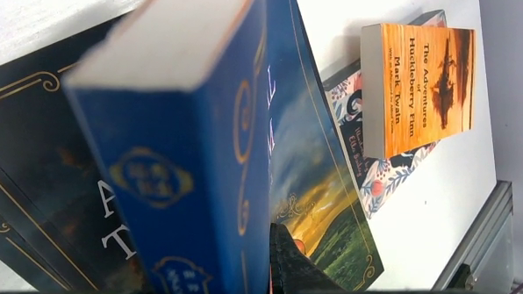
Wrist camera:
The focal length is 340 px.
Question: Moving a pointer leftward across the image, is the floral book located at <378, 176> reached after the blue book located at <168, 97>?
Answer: No.

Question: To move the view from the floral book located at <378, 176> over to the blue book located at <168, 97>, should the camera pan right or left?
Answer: Left.

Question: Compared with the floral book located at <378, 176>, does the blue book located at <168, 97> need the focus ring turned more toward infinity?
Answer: No.

